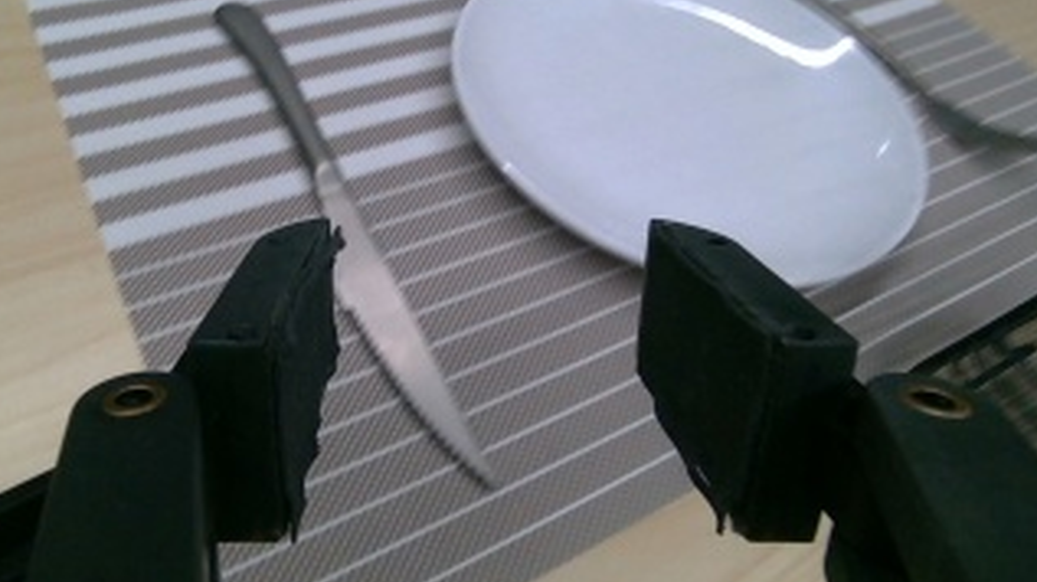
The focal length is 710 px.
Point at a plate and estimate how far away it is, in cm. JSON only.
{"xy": [688, 102], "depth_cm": 31.3}
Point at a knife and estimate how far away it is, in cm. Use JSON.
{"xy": [371, 292], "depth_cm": 24.2}
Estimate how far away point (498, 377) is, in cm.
23.0
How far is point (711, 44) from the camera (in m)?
0.338
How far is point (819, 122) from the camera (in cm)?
31.3
